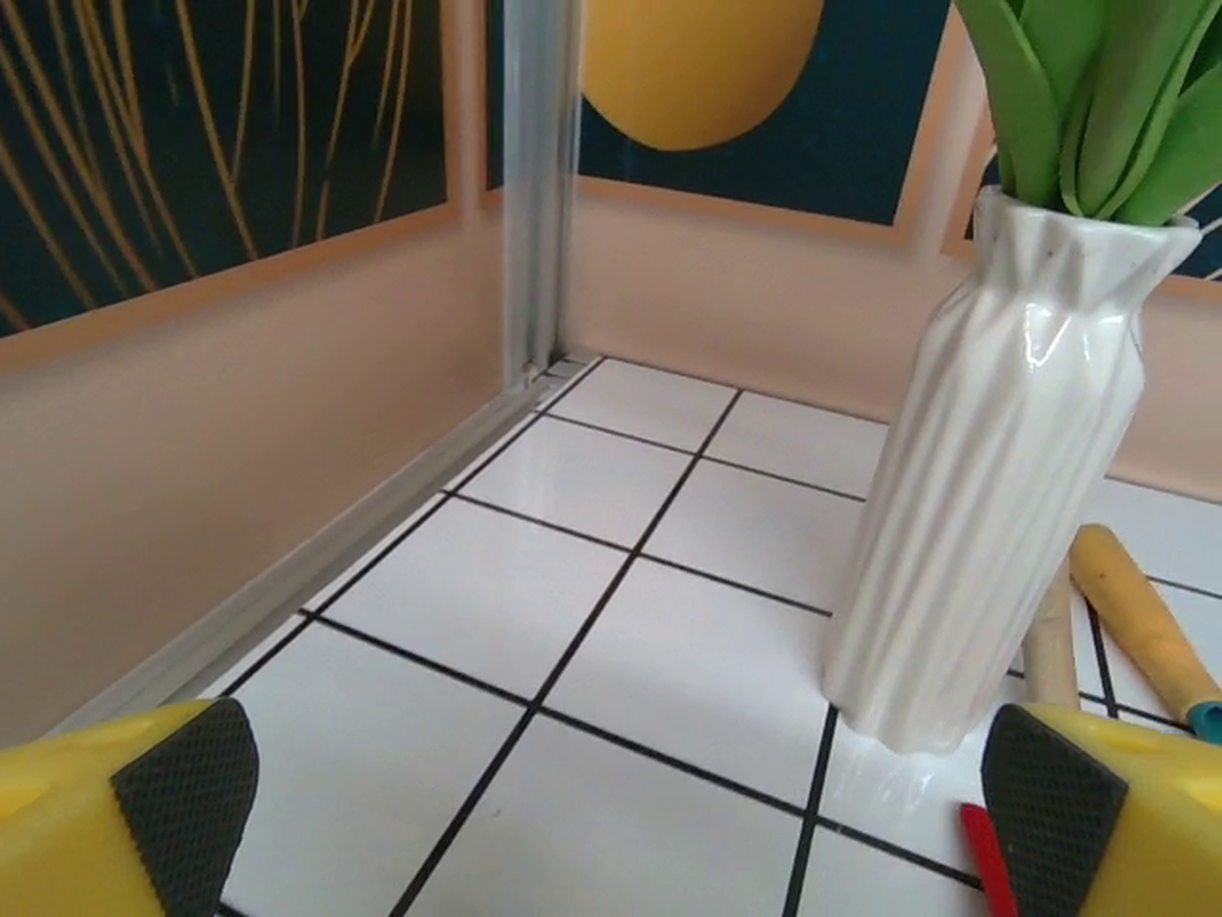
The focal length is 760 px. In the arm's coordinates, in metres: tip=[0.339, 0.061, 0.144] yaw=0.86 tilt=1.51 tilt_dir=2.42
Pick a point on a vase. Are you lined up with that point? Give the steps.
Vase: pixel (993, 476)
Going straight down, the gripper lands: below the image
Error right in the image ≈ 0.106 m
Error up in the image ≈ 0.113 m
Image right, in the arm's axes = (cos(yaw), sin(yaw)) = (cos(0.86), sin(0.86)) = (0.652, 0.758)
Image up, in the arm's axes = (-sin(yaw), cos(yaw)) = (-0.758, 0.652)
Move = error right × image right + error up × image up = 0.106 × (0.652, 0.758) + 0.113 × (-0.758, 0.652) = (-0.017, 0.154) m
Target = tip + move = (0.339, 0.061) + (-0.017, 0.154) = (0.322, 0.215) m
Length of the move = √((-0.017)² + 0.154²) = 0.155 m
Lined up (within 0.02 m)? 0.155 ≥ 0.02, so no
